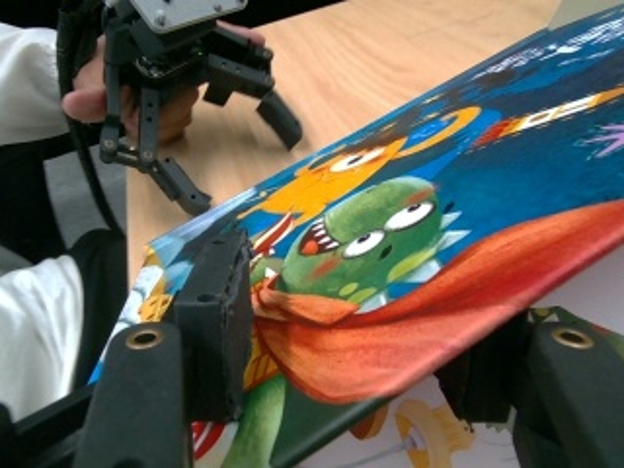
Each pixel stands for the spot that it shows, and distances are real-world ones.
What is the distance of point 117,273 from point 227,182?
0.13 meters

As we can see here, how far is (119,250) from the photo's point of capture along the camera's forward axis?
1.200 ft

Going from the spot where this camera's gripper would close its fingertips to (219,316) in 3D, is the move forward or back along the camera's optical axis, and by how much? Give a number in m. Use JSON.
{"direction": "back", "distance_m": 0.037}

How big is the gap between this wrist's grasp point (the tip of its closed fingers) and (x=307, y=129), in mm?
243

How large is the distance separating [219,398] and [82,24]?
0.863 feet

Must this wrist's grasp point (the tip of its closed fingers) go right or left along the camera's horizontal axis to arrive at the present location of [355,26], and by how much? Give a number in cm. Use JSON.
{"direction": "right", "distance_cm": 4.4}

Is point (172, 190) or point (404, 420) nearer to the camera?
point (404, 420)

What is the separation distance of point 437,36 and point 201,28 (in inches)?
10.53

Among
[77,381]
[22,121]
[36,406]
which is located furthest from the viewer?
[22,121]

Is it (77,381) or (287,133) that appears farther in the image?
(287,133)

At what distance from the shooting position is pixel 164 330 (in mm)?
72

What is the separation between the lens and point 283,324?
111 millimetres

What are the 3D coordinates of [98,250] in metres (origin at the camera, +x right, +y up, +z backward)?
(-0.187, -0.015, -0.364)

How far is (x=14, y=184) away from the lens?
42.1cm

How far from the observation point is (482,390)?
8.1 cm

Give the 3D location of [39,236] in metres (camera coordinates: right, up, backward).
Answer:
(-0.312, -0.003, -0.472)

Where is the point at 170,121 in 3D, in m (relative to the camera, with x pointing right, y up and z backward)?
(-0.106, 0.084, -0.314)

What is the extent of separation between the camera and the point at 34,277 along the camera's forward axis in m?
0.34

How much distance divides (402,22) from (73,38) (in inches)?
13.41

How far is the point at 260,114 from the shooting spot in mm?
312

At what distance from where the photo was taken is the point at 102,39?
0.865ft

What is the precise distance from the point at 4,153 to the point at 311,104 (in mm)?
298

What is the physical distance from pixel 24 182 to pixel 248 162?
0.27m

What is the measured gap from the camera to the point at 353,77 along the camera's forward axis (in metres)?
0.39

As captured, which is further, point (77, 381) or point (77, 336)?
point (77, 336)

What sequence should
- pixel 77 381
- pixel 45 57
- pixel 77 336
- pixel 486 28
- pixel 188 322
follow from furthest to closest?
pixel 486 28, pixel 45 57, pixel 77 336, pixel 77 381, pixel 188 322

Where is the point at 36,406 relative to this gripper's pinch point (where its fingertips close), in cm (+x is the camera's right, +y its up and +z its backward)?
(-16.6, -9.5, -12.8)
